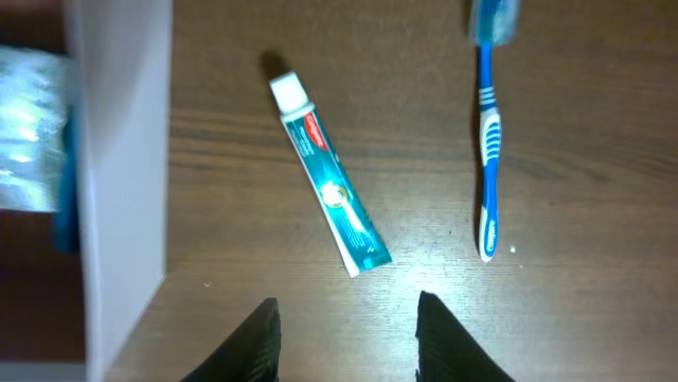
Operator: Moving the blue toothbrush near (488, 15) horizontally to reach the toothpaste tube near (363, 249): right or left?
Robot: left
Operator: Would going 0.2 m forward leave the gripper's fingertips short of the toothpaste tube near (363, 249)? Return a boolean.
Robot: false
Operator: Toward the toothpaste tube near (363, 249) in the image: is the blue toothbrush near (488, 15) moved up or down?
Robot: down
